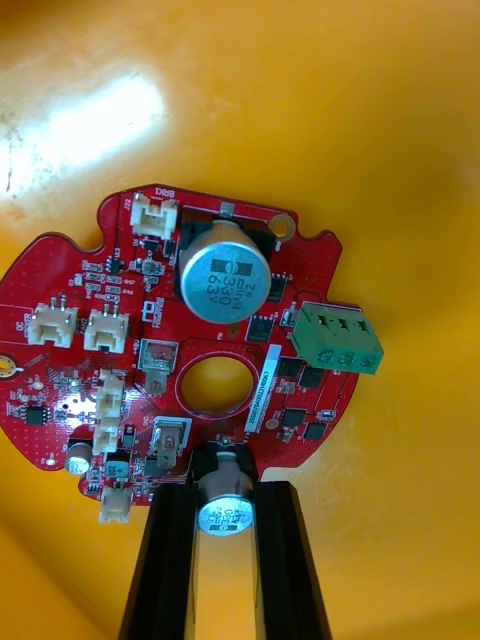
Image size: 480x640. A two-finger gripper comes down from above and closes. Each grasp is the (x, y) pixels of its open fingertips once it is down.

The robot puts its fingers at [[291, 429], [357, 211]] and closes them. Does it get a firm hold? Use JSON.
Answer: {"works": true}

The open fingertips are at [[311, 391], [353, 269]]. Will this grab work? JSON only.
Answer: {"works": true}

